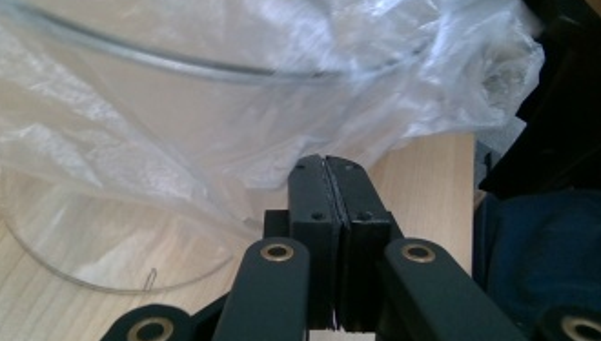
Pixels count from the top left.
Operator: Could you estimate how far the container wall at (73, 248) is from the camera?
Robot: Around 187 millimetres.
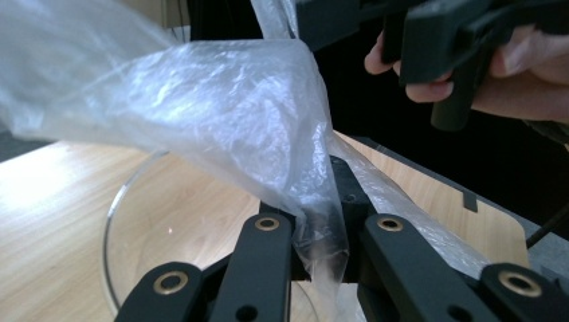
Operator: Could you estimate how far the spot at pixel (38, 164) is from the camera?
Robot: Around 350 millimetres.
